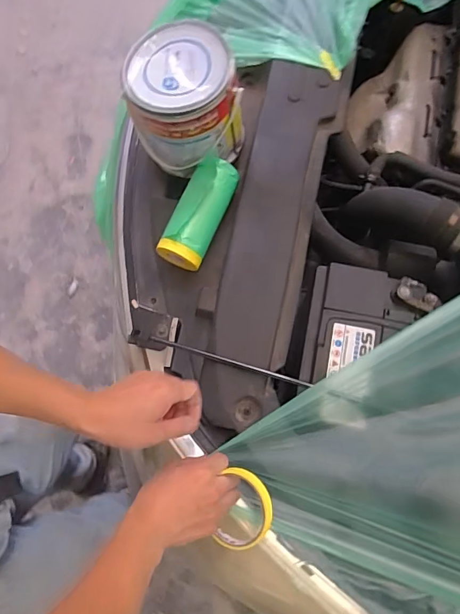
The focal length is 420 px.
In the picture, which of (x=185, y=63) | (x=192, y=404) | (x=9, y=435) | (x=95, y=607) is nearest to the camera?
(x=95, y=607)

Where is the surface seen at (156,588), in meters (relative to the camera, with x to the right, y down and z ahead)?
(-0.207, 0.791, 1.189)

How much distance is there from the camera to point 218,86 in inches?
21.79

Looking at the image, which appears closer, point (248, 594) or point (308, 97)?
point (248, 594)

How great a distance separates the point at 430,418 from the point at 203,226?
392 mm

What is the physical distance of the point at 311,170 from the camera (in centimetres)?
66.3

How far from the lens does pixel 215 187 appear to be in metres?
0.610

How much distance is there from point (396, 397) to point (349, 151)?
429 millimetres

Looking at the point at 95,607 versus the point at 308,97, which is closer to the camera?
the point at 95,607

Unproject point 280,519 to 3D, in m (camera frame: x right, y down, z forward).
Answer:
(0.063, 0.263, 0.524)

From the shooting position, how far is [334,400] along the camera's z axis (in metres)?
0.546

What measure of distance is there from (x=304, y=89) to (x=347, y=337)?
0.408m

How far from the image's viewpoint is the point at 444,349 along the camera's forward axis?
534 mm

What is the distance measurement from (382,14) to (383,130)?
0.228 meters

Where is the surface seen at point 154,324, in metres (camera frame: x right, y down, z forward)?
(-0.116, 0.028, 0.653)

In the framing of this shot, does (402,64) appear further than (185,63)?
Yes

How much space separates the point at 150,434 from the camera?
447mm

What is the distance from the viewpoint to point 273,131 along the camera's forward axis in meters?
0.700

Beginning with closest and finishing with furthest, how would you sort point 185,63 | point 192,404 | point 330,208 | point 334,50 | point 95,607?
point 95,607, point 192,404, point 185,63, point 334,50, point 330,208

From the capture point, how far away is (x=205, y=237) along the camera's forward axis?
2.030 ft

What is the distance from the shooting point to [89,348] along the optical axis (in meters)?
1.331

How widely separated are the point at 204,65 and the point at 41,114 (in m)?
1.205

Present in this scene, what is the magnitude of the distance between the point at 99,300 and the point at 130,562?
106.2cm
